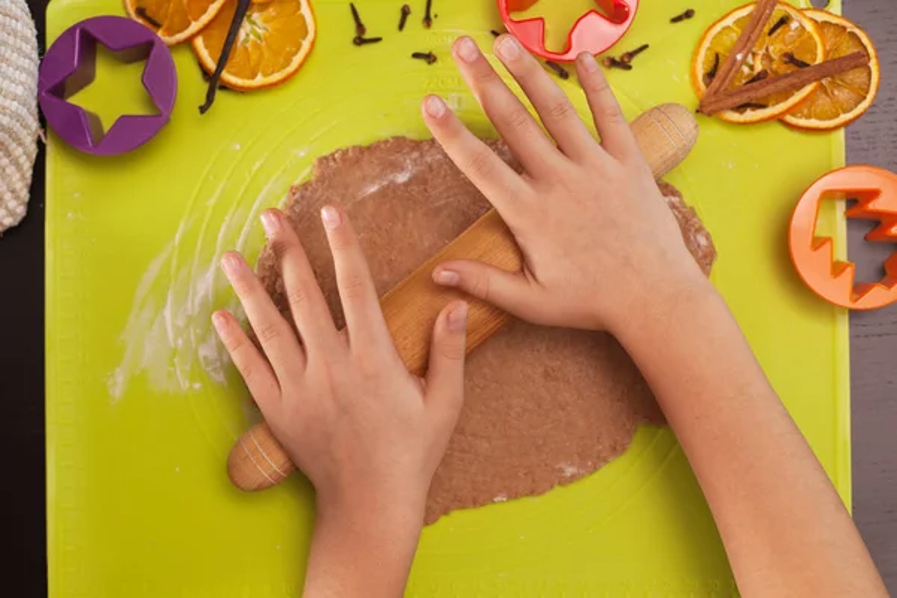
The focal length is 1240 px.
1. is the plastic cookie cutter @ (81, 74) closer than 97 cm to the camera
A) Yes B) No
A
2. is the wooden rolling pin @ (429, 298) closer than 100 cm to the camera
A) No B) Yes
B
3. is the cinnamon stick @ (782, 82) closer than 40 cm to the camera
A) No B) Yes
A
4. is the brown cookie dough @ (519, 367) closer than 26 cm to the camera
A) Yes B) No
B
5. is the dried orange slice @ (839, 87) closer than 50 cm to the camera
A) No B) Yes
A
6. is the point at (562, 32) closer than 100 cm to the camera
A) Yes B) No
A
